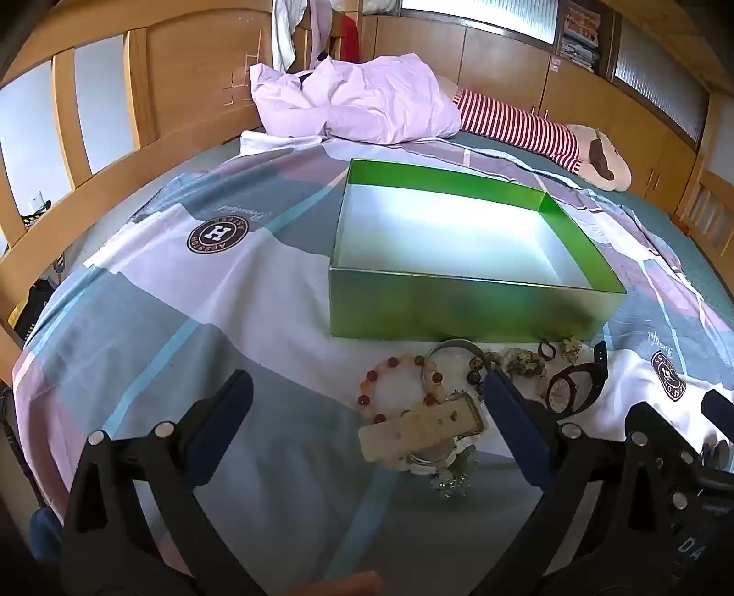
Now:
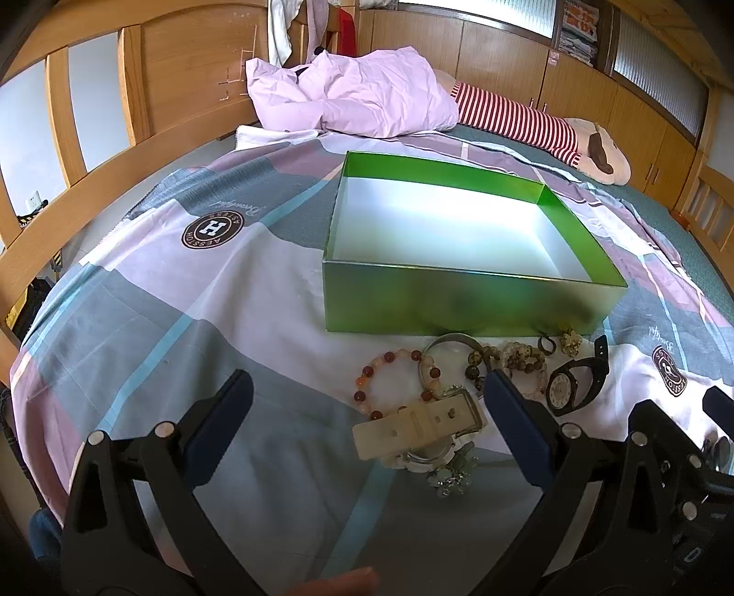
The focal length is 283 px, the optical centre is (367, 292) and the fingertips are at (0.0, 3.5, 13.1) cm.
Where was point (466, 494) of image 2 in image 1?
[467, 496]
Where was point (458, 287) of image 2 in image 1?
[461, 294]
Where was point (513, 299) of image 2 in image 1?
[514, 306]
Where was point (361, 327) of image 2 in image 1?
[366, 333]
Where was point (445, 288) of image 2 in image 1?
[448, 295]
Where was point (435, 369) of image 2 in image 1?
[437, 374]
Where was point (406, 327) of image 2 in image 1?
[409, 333]
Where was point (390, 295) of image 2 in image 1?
[394, 302]
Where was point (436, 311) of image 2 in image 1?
[439, 317]
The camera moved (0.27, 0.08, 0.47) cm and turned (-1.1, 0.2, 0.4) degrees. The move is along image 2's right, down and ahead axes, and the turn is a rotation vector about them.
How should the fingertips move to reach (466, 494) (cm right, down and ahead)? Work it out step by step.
Match in image 1: (467, 496)
Lens distortion: too large to triangulate
Depth by eye ≈ 13.6 cm
Right of the camera ≈ 6.2 cm
Down from the camera ≈ 12.8 cm
From the fingertips = (right, down, depth) - fingertips = (6.2, 12.8, 13.6) - (0.0, 3.5, 13.1) = (6.2, 9.3, 0.5) cm
If I closed now, would that point be between the fingertips? no
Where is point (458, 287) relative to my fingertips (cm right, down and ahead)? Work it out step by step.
Match in image 1: (461, 294)
Lens distortion: small
With the camera's turn undone = (461, 294) rotated by (1.1, -0.2, -0.4) degrees = (460, 288)
Shift in x = 460 - 458 = 2 px, too small to triangulate
Depth by eye ≈ 18.0 cm
Right of the camera ≈ 6.1 cm
Down from the camera ≈ -0.3 cm
From the fingertips = (right, down, depth) - fingertips = (6.1, -0.3, 18.0) - (0.0, 3.5, 13.1) = (6.1, -3.8, 4.9) cm
If I closed now, would that point be between the fingertips? no
